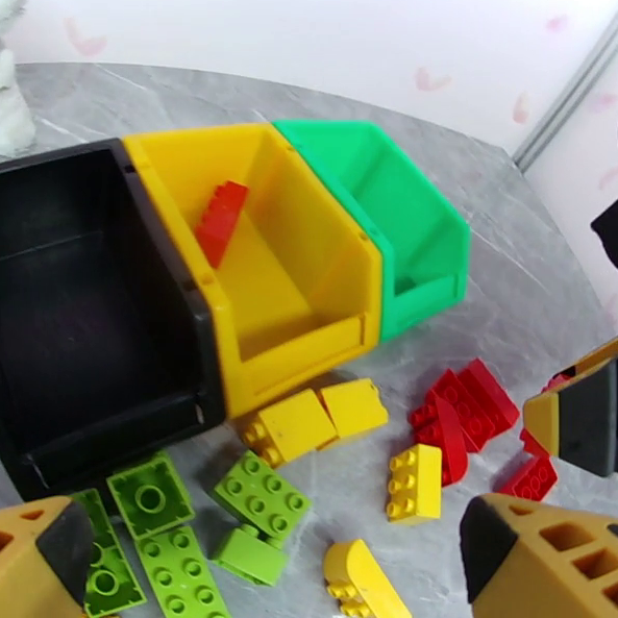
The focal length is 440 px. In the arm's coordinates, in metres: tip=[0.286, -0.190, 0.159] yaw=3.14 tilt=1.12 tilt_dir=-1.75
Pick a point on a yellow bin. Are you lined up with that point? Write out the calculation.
Yellow bin: at (292, 295)
Spot straight below the gripper: (189, 549)
Error right in the image ≈ 0.064 m
Error up in the image ≈ 0.186 m
Image right, in the arm's axes = (cos(yaw), sin(yaw)) = (cos(3.14), sin(3.14)) = (-1.000, 0.002)
Image up, in the arm's axes = (-sin(yaw), cos(yaw)) = (-0.002, -1.000)
Move = error right × image right + error up × image up = 0.064 × (-1.000, 0.002) + 0.186 × (-0.002, -1.000) = (-0.064, -0.186) m
Goal = tip + move = (0.286, -0.190) + (-0.064, -0.186) = (0.222, -0.376) m
Length of the move = √((-0.064)² + (-0.186)²) = 0.197 m
Lined up (within 0.02 m)? 0.197 ≥ 0.02, so no
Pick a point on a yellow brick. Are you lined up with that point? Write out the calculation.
Yellow brick: at (292, 427)
Spot straight below the gripper: (189, 549)
Error right in the image ≈ 0.051 m
Error up in the image ≈ 0.072 m
Image right, in the arm's axes = (cos(yaw), sin(yaw)) = (cos(3.14), sin(3.14)) = (-1.000, 0.002)
Image up, in the arm's axes = (-sin(yaw), cos(yaw)) = (-0.002, -1.000)
Move = error right × image right + error up × image up = 0.051 × (-1.000, 0.002) + 0.072 × (-0.002, -1.000) = (-0.051, -0.072) m
Goal = tip + move = (0.286, -0.190) + (-0.051, -0.072) = (0.235, -0.262) m
Length of the move = √((-0.051)² + (-0.072)²) = 0.088 m
Lined up (within 0.02 m)? 0.088 ≥ 0.02, so no
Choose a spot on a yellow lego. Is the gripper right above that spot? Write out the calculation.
Yellow lego: at (414, 487)
Spot straight below the gripper: (189, 549)
Error right in the image ≈ 0.134 m
Error up in the image ≈ 0.039 m
Image right, in the arm's axes = (cos(yaw), sin(yaw)) = (cos(3.14), sin(3.14)) = (-1.000, 0.002)
Image up, in the arm's axes = (-sin(yaw), cos(yaw)) = (-0.002, -1.000)
Move = error right × image right + error up × image up = 0.134 × (-1.000, 0.002) + 0.039 × (-0.002, -1.000) = (-0.134, -0.039) m
Goal = tip + move = (0.286, -0.190) + (-0.134, -0.039) = (0.152, -0.229) m
Length of the move = √((-0.134)² + (-0.039)²) = 0.140 m
Lined up (within 0.02 m)? 0.140 ≥ 0.02, so no
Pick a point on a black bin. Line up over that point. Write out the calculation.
Black bin: at (83, 317)
Spot straight below the gripper: (189, 549)
Error right in the image ≈ -0.078 m
Error up in the image ≈ 0.134 m
Image right, in the arm's axes = (cos(yaw), sin(yaw)) = (cos(3.14), sin(3.14)) = (-1.000, 0.002)
Image up, in the arm's axes = (-sin(yaw), cos(yaw)) = (-0.002, -1.000)
Move = error right × image right + error up × image up = -0.078 × (-1.000, 0.002) + 0.134 × (-0.002, -1.000) = (0.078, -0.134) m
Goal = tip + move = (0.286, -0.190) + (0.078, -0.134) = (0.364, -0.324) m
Length of the move = √(0.078² + (-0.134)²) = 0.155 m
Lined up already (within 0.02 m)? 0.155 ≥ 0.02, so no
